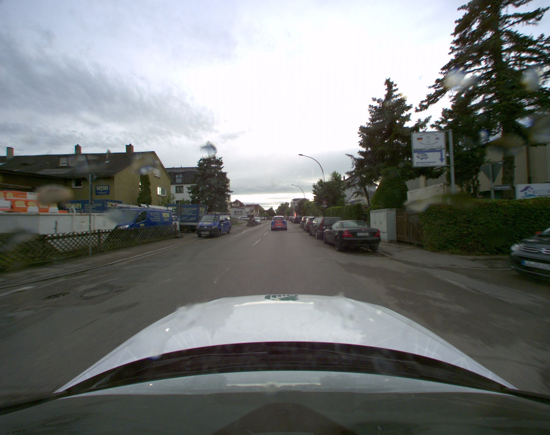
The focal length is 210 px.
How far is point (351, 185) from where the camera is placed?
68.2 ft

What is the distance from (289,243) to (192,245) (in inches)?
220

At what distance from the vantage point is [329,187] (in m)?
27.6

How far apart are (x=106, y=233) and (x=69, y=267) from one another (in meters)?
3.56

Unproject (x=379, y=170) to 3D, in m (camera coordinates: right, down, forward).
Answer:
(6.50, -2.90, 13.27)

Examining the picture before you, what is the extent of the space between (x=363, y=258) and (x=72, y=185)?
97.5 ft

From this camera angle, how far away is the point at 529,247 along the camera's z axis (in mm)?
4614

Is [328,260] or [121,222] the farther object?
[121,222]

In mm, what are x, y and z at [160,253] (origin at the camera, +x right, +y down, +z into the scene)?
(-5505, 1708, 9594)

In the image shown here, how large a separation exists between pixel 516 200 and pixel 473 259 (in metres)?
2.66

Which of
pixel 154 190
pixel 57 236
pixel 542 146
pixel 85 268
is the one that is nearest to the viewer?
pixel 85 268

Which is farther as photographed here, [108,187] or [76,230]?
[108,187]

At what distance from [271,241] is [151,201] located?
20290mm

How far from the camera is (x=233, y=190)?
31057 mm

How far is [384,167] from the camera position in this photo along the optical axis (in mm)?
15086

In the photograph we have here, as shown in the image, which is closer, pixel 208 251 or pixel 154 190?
pixel 208 251

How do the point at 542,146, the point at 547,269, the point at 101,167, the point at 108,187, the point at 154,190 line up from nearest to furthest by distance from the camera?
the point at 547,269 < the point at 542,146 < the point at 108,187 < the point at 101,167 < the point at 154,190

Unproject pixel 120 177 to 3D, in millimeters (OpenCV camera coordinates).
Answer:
(-17793, -4269, 23075)

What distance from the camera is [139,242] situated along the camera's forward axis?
1290cm

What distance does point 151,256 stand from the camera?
8.88 meters

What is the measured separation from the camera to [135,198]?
25.4 meters

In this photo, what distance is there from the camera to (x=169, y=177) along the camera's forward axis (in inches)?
1312

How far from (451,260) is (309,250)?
15.3ft
